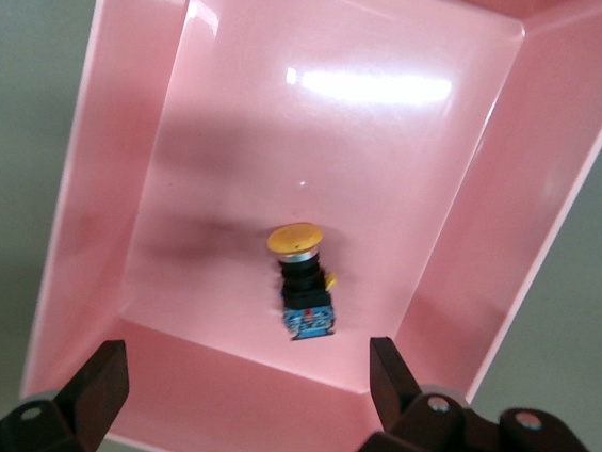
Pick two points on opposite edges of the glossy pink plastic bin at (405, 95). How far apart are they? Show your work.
Real size ≈ 25.1 cm
Opposite edges: (60, 196), (573, 196)
Size in pixels = 573 - 60 = 513 px
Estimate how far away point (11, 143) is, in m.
0.306
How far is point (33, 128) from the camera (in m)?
0.302
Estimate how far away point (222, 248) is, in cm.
31.3
